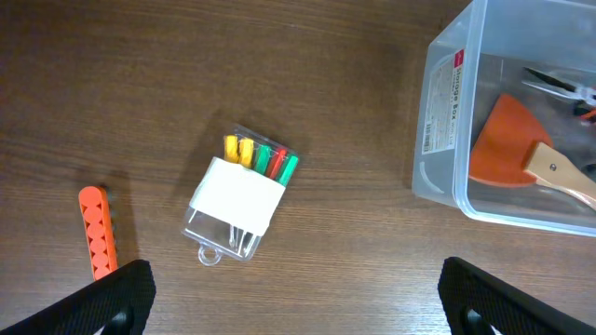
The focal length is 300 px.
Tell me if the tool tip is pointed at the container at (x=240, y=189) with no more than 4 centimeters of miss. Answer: no
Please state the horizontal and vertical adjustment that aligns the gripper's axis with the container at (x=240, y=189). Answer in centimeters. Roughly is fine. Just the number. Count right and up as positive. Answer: (-5, -6)
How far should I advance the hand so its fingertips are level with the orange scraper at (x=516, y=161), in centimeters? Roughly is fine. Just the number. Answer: 21
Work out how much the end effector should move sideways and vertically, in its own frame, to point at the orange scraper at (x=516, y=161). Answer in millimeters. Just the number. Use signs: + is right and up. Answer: (225, -58)
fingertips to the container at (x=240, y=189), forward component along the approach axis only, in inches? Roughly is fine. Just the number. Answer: 6
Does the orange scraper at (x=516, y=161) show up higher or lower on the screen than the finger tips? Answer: higher
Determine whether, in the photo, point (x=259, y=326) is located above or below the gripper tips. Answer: below
